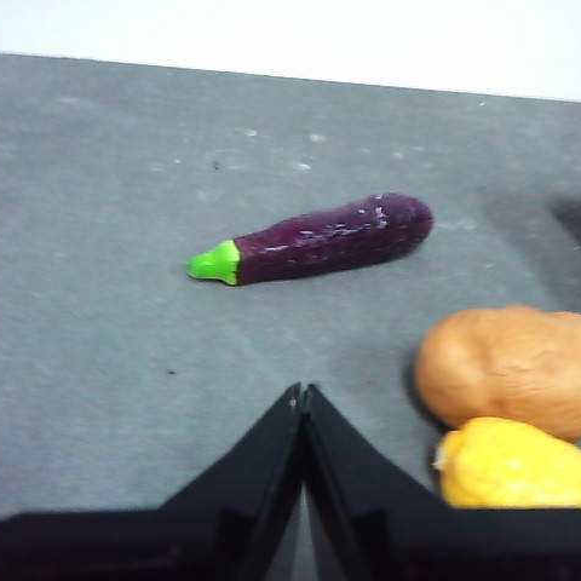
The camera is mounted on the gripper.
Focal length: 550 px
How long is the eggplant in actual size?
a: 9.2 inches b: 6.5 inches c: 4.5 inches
b: 6.5 inches
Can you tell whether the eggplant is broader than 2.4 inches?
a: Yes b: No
b: No
